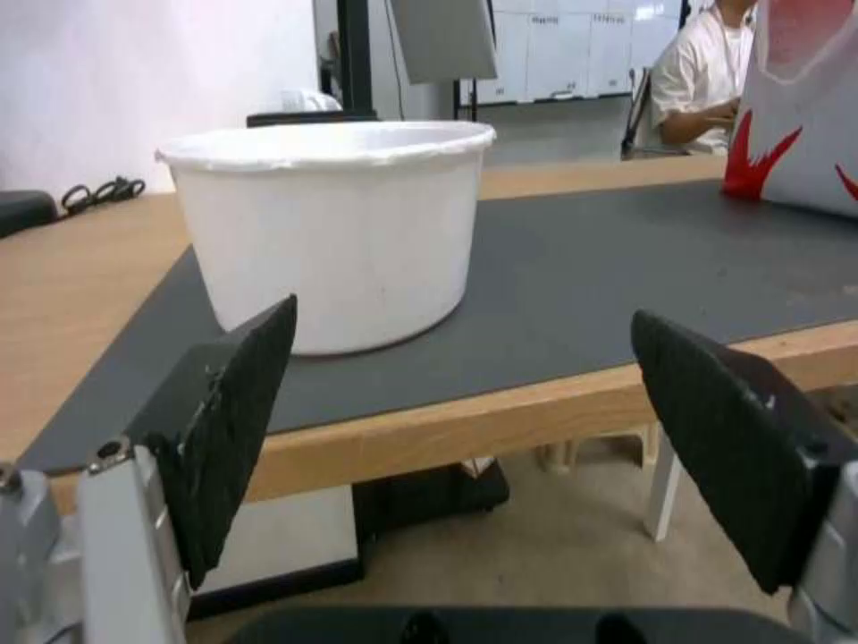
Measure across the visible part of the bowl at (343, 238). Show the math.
True span ~ 18.4 cm
Edges: (193, 245), (473, 232)
Span in pixels = sqrt((473 - 193)**2 + (245 - 232)**2) = 280 px
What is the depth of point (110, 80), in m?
0.715
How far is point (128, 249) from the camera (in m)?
0.493
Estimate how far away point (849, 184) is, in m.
0.457
